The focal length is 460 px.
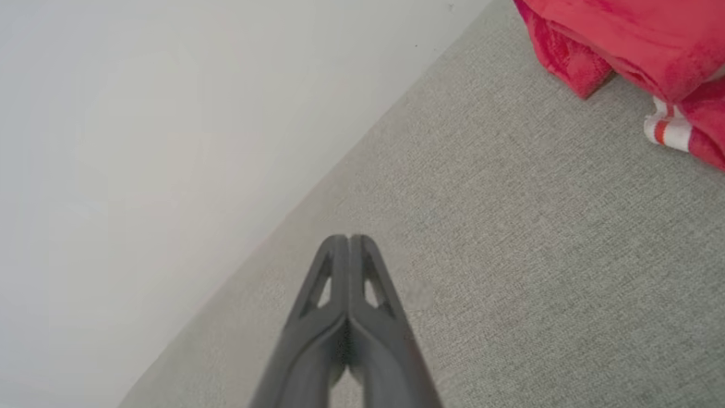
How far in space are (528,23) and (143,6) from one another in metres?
0.494

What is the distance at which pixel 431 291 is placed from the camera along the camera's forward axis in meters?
0.253

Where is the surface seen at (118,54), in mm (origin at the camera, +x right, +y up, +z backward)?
(-331, 203, -586)

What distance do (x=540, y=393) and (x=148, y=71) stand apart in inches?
24.12

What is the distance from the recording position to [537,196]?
0.229 meters

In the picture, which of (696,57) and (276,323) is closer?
(696,57)

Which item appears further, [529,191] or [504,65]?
[504,65]

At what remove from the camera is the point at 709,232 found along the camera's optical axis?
16.6 cm

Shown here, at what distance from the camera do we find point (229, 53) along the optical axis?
0.604 meters

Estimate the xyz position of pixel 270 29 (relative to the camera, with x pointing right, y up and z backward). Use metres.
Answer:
(-0.125, 0.236, -0.592)

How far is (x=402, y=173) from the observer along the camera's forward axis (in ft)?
1.103

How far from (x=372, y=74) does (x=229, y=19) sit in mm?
210

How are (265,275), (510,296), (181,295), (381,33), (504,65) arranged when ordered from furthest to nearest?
(181,295), (381,33), (265,275), (504,65), (510,296)

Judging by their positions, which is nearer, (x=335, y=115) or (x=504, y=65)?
(x=504, y=65)

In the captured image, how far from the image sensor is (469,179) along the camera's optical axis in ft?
0.899

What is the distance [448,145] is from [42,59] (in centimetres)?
57.8

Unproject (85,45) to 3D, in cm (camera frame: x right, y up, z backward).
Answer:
(-37.1, 21.1, -57.3)

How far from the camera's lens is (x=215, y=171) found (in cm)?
70.3

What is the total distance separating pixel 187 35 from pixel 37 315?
2.049 ft

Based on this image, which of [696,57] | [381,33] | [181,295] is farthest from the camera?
[181,295]

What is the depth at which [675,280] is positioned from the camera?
168mm

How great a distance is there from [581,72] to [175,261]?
2.394ft

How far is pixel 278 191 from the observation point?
73.5 cm
